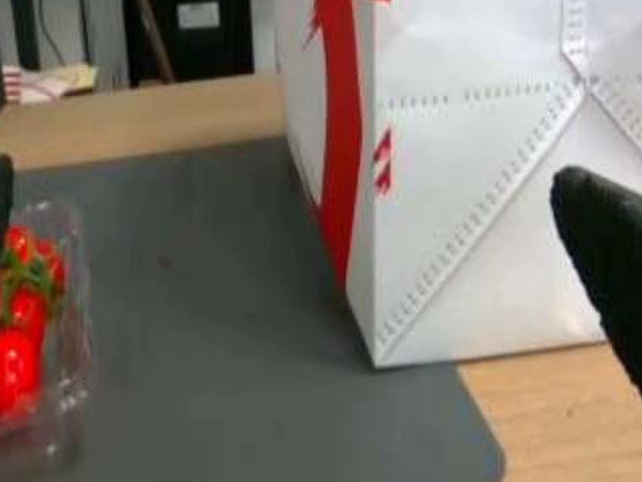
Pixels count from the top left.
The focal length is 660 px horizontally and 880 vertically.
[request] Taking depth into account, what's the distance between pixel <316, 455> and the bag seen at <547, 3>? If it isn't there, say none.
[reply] approx. 17.4 centimetres
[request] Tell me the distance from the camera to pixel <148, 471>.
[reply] approx. 27.4 centimetres
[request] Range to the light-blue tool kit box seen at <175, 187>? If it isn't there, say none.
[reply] none
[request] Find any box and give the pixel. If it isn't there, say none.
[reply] <26, 340>
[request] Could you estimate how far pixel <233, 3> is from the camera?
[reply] approx. 255.9 centimetres
